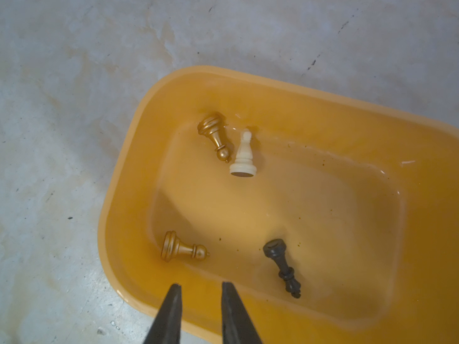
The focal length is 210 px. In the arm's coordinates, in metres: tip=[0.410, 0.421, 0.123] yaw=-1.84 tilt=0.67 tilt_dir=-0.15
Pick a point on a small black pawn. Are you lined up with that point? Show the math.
Small black pawn: pixel (273, 249)
Spot straight below the gripper: (213, 245)
Offset right in the image ≈ 0.052 m
Offset up in the image ≈ 0.000 m
Image right, in the arm's axes = (cos(yaw), sin(yaw)) = (cos(-1.84), sin(-1.84)) = (-0.266, -0.964)
Image up, in the arm's axes = (-sin(yaw), cos(yaw)) = (0.964, -0.266)
Move = offset right × image right + offset up × image up = 0.052 × (-0.266, -0.964) + 0.000 × (0.964, -0.266) = (-0.014, -0.050) m
New position = tip + move = (0.410, 0.421) + (-0.014, -0.050) = (0.396, 0.371) m
Length of the move = √((-0.014)² + (-0.050)²) = 0.052 m
Lined up (within 0.02 m)? 0.052 ≥ 0.02, so no
